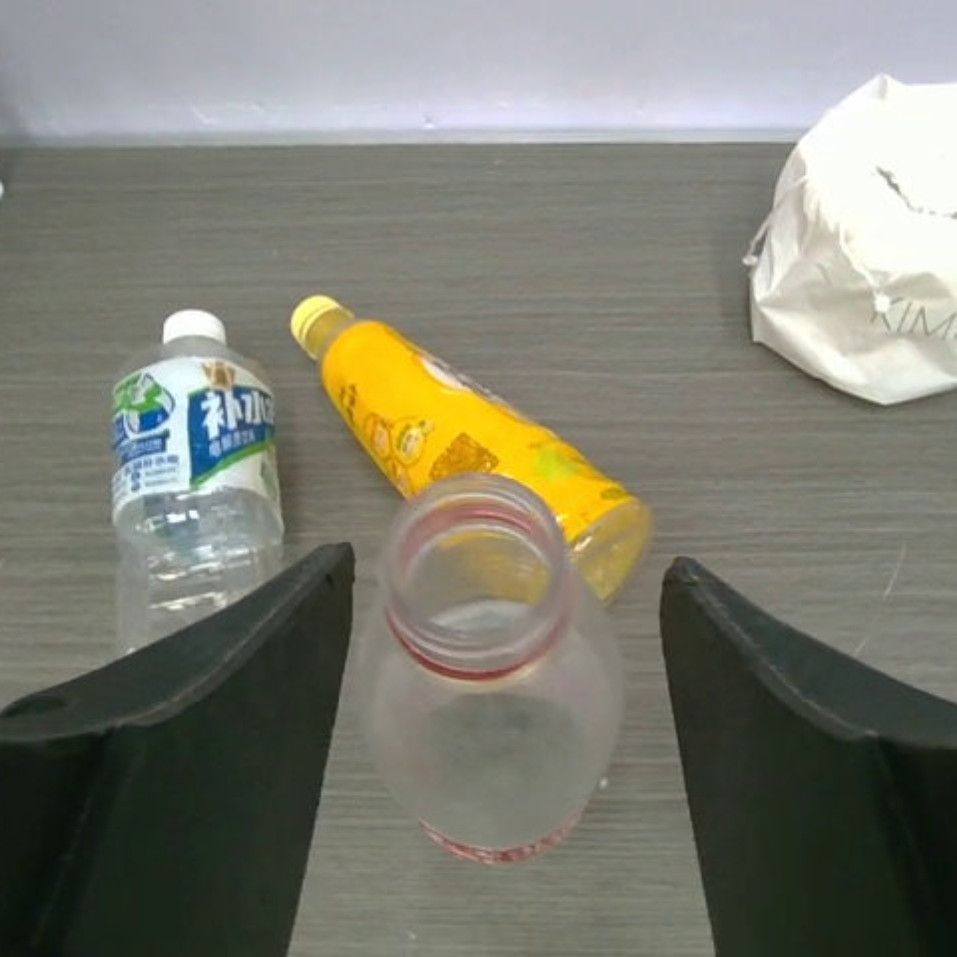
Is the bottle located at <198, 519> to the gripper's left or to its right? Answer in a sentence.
To grasp the bottle located at <198, 519>, the jaws have to slide left.
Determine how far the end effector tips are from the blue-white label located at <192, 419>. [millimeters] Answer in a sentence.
The separation between the fingertips and the blue-white label located at <192, 419> measures 232 millimeters.
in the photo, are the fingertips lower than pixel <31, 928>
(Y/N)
N.
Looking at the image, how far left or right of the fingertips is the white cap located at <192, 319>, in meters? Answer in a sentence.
Measured sideways from the fingers, the position of the white cap located at <192, 319> is 0.158 meters left.
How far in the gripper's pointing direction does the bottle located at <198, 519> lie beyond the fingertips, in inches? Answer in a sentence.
Along the gripper's pointing direction, the bottle located at <198, 519> lies ahead of the fingertips by 4.1 inches.
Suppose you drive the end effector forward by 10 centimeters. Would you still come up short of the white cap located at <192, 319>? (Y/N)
Y.
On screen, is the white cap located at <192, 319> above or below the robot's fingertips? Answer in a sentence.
In the 2D image, the white cap located at <192, 319> is above the robot's fingertips.
